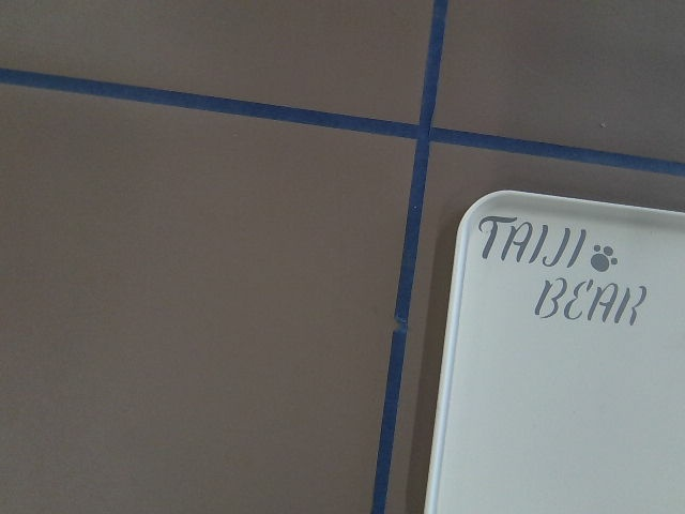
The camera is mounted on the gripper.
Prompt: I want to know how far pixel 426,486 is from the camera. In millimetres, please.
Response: Looks like 353 mm.

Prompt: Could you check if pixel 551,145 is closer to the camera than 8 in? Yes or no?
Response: no

